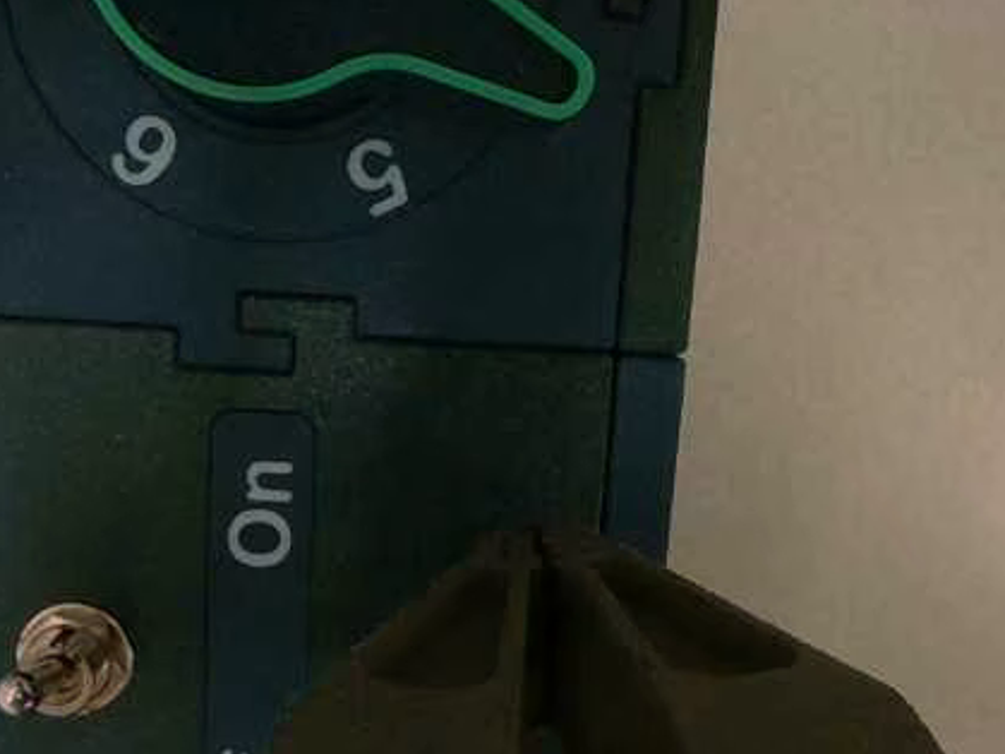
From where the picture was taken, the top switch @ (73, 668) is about 5.8 inches away.
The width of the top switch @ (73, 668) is 0.7 inches.
